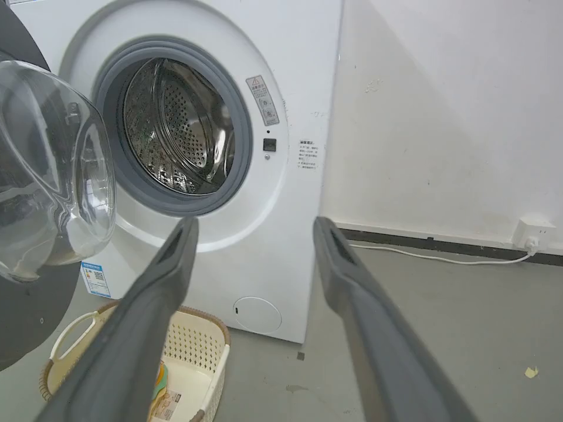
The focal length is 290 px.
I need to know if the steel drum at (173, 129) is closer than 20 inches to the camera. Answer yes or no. no
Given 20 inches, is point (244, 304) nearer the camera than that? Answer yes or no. no
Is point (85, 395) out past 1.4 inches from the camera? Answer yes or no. yes
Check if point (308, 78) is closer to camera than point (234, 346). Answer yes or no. yes
